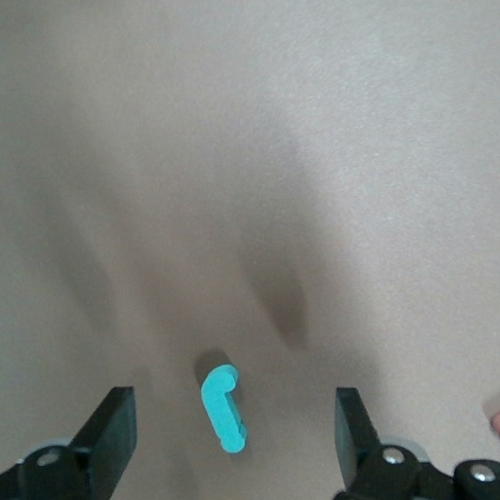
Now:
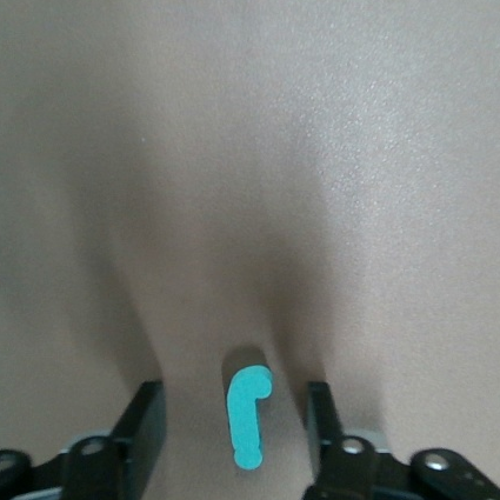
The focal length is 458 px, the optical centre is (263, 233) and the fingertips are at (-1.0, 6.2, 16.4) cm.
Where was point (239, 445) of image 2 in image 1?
[222, 434]
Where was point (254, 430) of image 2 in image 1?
[233, 418]
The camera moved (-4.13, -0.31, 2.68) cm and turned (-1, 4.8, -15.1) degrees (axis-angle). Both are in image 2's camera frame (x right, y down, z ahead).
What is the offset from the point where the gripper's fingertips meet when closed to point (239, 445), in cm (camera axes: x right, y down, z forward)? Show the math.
Match in image 1: (222, 434)
Lens distortion: small
Corrected for the turn = (222, 434) rotated by (1, -4.8, 15.1) degrees = (133, 405)
Parallax in x = 133 − 239 = -106 px
Pixels from centre = 133 − 263 = -130 px
Depth = (focal length × move right − pixels from centre × move ahead) ÷ parallax = (458 × (-4.13) − (-130) × 2.68) ÷ (-106) = (-1891.54 − (-348.4)) ÷ (-106) = -1543.14 ÷ (-106) = 14.6 cm
Right of the camera = (x − centre x) × depth ÷ focal length = (239 − 263) × 14.6 ÷ 458 = -0.8 cm
Down from the camera = (y − centre y) × depth ÷ focal length = (445 − 233) × 14.6 ÷ 458 = 6.8 cm
From the fingertips = (right, down, depth) − fingertips = (-0.8, 6.8, 14.6) − (-1.0, 6.2, 16.4) = (0.2, 0.6, -1.8) cm
If I closed now, would that point be between the fingertips? yes
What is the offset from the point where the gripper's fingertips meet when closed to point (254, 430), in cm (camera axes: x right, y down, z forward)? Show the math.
Match in image 1: (233, 418)
Lens distortion: small
Corrected for the turn = (233, 418) rotated by (1, -4.8, 15.1) degrees = (148, 392)
Parallax in x = 148 − 254 = -106 px
Pixels from centre = 148 − 263 = -115 px
Depth = (focal length × move right − pixels from centre × move ahead) ÷ parallax = (458 × (-4.13) − (-115) × 2.68) ÷ (-106) = (-1891.54 − (-308.2)) ÷ (-106) = -1583.34 ÷ (-106) = 14.9 cm
Right of the camera = (x − centre x) × depth ÷ focal length = (254 − 263) × 14.9 ÷ 458 = -0.3 cm
Down from the camera = (y − centre y) × depth ÷ focal length = (430 − 233) × 14.9 ÷ 458 = 6.4 cm
From the fingertips = (right, down, depth) − fingertips = (-0.3, 6.4, 14.9) − (-1.0, 6.2, 16.4) = (0.7, 0.2, -1.5) cm
If I closed now, would that point be between the fingertips? yes
